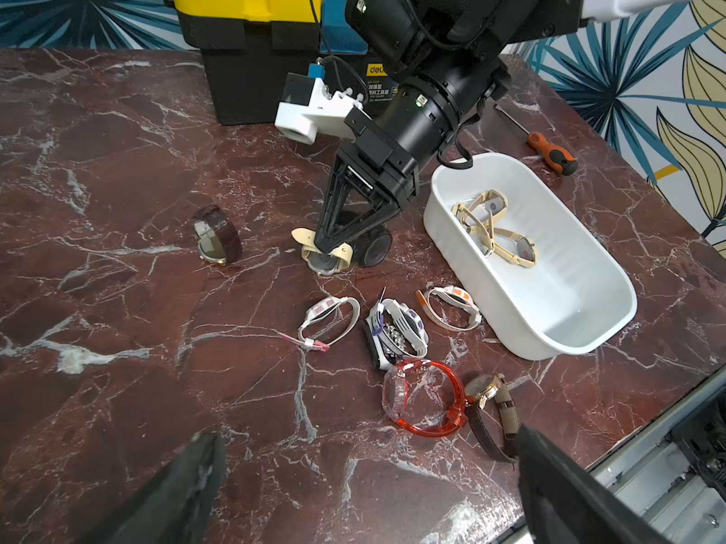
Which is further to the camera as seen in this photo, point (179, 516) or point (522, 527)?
point (522, 527)

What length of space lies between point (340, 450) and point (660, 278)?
20.45 inches

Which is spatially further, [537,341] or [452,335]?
[452,335]

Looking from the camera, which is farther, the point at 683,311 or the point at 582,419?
the point at 683,311

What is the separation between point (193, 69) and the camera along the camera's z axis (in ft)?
1.559

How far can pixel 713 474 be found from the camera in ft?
0.977

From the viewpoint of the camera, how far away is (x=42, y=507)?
0.212m

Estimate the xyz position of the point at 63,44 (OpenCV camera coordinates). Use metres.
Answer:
(-0.445, -0.318, 0.460)

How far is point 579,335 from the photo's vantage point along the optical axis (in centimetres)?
33.6

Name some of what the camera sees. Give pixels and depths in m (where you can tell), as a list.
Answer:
- white storage box (499, 306): 0.314 m
- black watch (374, 248): 0.339 m
- cream watch (327, 259)

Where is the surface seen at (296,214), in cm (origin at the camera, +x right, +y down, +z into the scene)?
(-8.0, -6.6, 37.6)

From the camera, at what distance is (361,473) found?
0.256 metres

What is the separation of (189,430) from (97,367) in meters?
0.094

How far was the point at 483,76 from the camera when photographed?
0.783 ft

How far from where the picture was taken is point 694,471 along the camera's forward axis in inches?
12.10

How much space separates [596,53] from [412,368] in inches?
31.10

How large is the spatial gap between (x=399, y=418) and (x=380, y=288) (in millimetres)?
133

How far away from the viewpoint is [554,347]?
0.277 metres
